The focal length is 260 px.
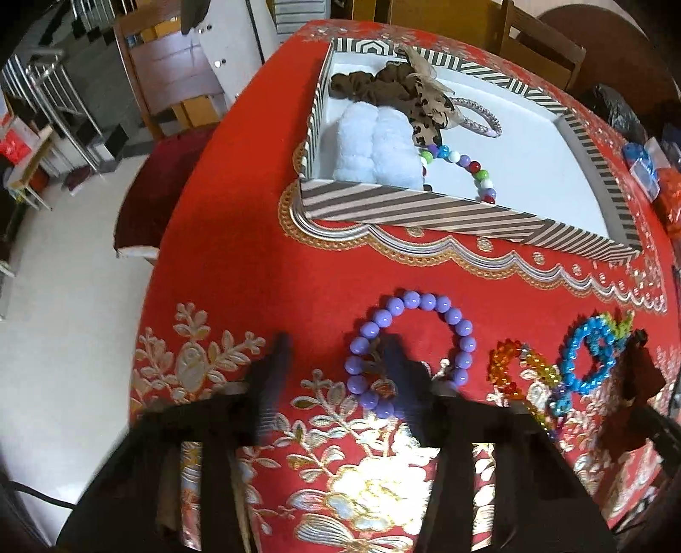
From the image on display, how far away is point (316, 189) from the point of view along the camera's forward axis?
124 millimetres

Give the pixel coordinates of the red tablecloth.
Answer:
[264,272]

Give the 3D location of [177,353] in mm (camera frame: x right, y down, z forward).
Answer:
(-90, 42, 124)

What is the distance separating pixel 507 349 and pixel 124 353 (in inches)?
48.47

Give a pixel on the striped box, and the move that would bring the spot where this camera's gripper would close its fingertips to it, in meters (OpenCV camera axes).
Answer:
(426, 215), offset (0.049, -0.069, 0.005)

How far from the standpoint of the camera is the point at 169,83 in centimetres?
48.2

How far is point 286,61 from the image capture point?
235mm

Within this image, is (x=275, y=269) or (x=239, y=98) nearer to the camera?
(x=275, y=269)

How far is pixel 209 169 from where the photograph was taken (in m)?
0.168

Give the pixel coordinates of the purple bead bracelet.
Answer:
[411, 349]

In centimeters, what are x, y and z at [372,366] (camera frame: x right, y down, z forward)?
(1.8, 4.4, 12.6)

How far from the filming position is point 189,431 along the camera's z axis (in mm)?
61

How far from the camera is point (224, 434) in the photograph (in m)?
0.061

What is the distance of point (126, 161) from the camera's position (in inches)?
46.78

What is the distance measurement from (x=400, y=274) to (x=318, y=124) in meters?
0.113

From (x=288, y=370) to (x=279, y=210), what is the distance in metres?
0.094

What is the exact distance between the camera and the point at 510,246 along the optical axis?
0.499 ft

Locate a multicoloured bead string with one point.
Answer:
[475, 167]

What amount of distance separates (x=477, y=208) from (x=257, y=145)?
16.0cm

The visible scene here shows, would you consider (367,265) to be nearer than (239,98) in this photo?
Yes

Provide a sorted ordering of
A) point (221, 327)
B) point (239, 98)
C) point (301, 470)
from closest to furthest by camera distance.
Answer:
point (301, 470) → point (221, 327) → point (239, 98)
